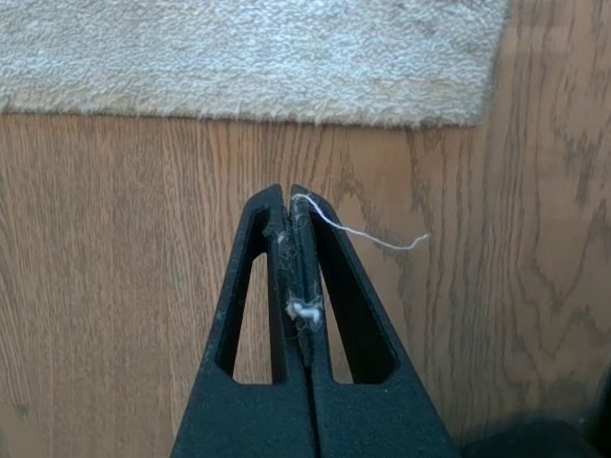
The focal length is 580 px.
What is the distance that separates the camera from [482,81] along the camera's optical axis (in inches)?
16.31

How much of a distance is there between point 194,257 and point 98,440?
227mm

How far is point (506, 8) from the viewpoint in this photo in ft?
1.321

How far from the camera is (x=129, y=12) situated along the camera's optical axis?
1.246 ft

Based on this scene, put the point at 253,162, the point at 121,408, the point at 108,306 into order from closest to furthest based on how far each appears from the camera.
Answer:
the point at 253,162 → the point at 108,306 → the point at 121,408

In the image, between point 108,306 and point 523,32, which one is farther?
point 108,306

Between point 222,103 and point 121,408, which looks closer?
point 222,103

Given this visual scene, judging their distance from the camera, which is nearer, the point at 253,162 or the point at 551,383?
the point at 253,162

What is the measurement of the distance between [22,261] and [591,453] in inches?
19.02

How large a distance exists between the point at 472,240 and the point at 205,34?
10.31 inches

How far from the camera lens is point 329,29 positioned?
1.271ft

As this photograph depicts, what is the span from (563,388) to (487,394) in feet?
0.220

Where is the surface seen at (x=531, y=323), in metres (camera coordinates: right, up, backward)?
(0.191, -0.081, -0.517)

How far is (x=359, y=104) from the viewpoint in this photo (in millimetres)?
400

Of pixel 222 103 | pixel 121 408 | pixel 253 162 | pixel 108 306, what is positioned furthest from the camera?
pixel 121 408

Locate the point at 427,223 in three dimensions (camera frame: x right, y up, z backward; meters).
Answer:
(0.094, 0.004, -0.472)

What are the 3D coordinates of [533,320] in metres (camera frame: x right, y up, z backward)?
(0.192, -0.078, -0.515)

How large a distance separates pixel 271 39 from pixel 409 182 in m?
0.153

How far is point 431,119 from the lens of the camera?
0.415 meters

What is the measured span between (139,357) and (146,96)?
9.35 inches

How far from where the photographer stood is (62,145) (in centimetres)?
42.1

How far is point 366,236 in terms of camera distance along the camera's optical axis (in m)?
0.472

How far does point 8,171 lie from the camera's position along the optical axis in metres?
0.427
